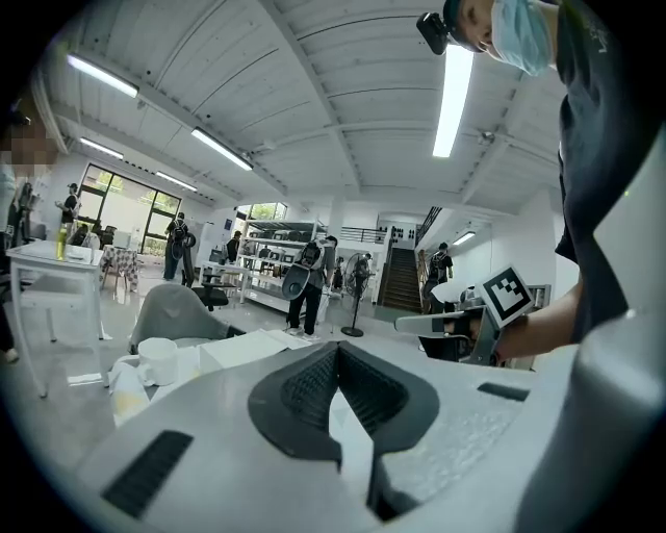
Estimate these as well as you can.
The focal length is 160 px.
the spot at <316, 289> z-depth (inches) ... 81.8
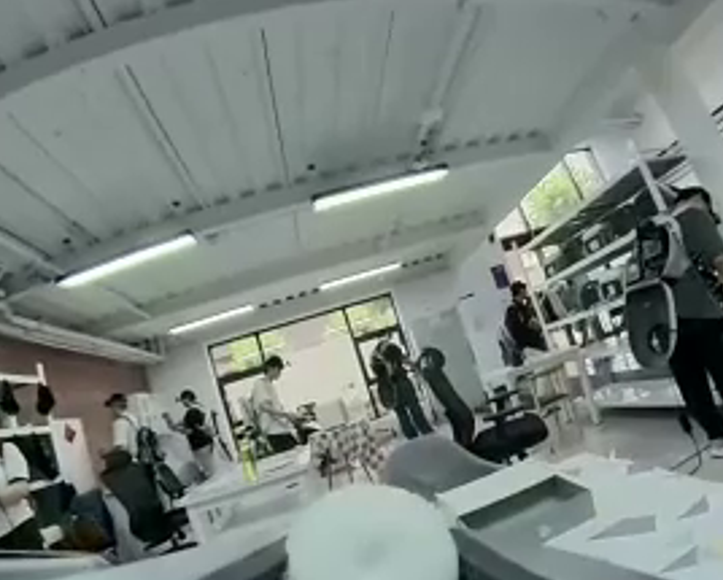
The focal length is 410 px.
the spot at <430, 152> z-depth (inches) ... 152.6
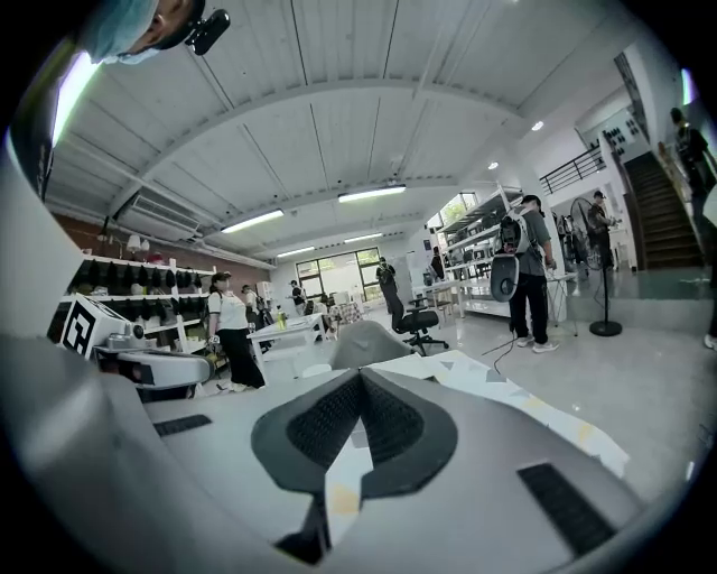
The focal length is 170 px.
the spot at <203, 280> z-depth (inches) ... 102.0
